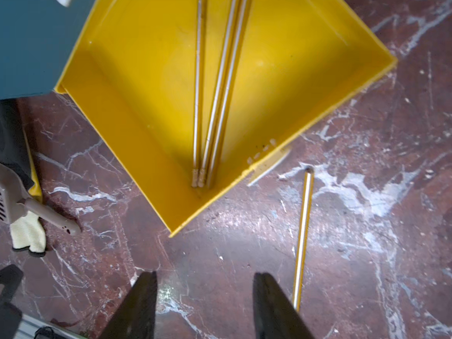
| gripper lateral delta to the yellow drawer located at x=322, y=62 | 8.7 cm right. |
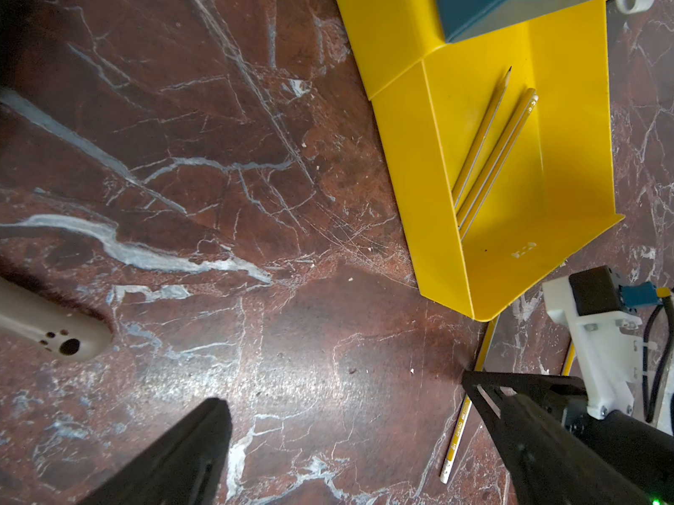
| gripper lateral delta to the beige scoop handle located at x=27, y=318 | 14.9 cm left. |
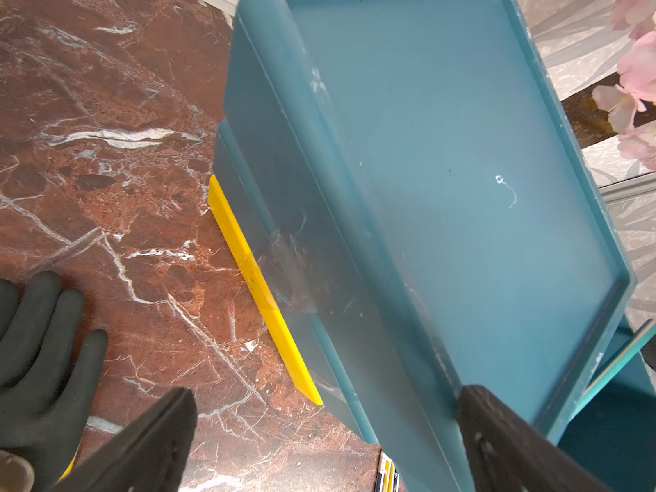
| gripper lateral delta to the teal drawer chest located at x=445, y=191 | 5.3 cm right. |
